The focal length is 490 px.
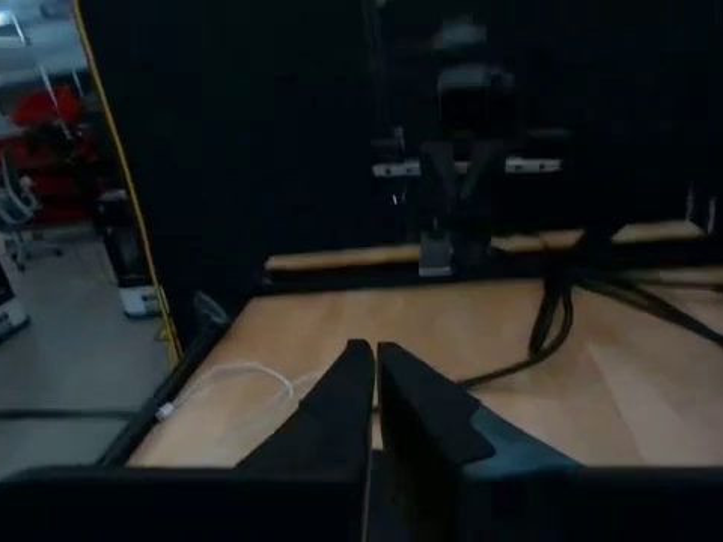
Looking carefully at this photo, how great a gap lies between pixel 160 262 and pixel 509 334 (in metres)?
1.188

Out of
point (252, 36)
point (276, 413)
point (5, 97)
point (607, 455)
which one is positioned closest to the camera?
point (607, 455)

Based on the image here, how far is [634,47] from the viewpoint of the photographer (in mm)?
1016

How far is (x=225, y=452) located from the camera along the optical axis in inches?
18.68

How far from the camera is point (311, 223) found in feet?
4.336

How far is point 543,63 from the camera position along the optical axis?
1.052 meters

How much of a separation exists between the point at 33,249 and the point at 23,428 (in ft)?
8.248

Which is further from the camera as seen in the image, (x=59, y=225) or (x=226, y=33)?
(x=59, y=225)

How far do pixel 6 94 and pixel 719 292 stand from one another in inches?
176.04

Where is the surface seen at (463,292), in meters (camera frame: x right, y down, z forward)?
(0.147, 0.032, 0.726)

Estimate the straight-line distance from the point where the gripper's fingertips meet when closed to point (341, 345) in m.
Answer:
0.530

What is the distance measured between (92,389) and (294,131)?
5.079ft

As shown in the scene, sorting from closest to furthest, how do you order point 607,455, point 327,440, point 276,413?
point 327,440 < point 607,455 < point 276,413

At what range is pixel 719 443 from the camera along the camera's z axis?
0.419m

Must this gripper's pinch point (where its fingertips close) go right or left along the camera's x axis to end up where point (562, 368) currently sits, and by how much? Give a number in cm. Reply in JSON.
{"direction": "right", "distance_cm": 21.2}

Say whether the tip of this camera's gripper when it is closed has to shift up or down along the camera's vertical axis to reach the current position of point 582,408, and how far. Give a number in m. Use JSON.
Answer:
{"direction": "down", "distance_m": 0.110}

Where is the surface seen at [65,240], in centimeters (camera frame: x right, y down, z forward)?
(-246.7, -25.8, 387.6)

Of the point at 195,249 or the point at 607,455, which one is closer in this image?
the point at 607,455

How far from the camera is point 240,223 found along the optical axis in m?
1.366

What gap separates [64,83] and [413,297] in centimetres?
369.1

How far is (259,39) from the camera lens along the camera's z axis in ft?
3.874

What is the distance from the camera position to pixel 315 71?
1.189 meters

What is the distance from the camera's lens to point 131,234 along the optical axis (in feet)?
8.365

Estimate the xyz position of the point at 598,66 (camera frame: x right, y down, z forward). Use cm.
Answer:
(48.7, -42.1, 104.1)

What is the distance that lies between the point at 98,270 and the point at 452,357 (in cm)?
349.6

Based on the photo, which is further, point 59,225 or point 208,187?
point 59,225

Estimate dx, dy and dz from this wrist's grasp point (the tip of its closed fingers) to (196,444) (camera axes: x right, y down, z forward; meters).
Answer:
(-0.173, 0.159, 0.379)
